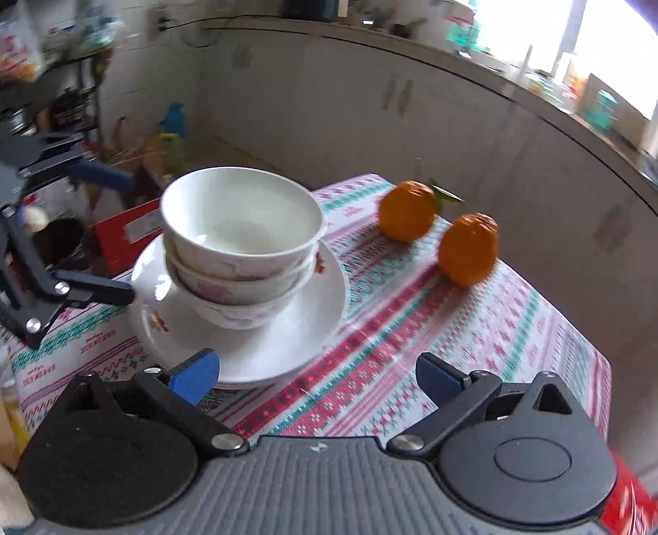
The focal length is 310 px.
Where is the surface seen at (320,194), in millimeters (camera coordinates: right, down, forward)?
(2, -132, 447)

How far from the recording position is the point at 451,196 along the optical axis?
331 millimetres

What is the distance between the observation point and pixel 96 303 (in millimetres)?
242

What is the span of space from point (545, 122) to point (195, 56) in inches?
68.54

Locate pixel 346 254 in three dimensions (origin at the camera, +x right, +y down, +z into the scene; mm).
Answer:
(33, -34, 365)

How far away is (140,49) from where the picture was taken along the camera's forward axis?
3.384 feet

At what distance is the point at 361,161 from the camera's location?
112.8cm

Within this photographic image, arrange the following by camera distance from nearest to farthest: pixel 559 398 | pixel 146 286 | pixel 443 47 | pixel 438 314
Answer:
pixel 559 398 → pixel 146 286 → pixel 438 314 → pixel 443 47

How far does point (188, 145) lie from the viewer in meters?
1.45

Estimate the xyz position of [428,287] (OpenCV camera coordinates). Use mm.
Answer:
(132, 5, 356)

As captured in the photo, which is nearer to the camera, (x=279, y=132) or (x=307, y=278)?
(x=307, y=278)

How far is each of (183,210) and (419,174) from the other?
975mm

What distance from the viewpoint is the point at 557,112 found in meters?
0.56

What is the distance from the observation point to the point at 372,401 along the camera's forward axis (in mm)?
243

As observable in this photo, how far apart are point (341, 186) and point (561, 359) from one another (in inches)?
16.96

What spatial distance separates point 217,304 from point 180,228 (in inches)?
2.60

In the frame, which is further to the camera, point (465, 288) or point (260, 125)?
point (260, 125)

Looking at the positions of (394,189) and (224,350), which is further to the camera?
(394,189)

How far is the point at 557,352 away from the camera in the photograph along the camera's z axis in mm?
324

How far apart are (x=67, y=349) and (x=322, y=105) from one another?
1208 millimetres

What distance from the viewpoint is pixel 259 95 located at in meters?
1.26

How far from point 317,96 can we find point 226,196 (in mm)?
1097

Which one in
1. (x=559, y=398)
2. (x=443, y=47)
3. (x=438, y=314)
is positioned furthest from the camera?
(x=443, y=47)
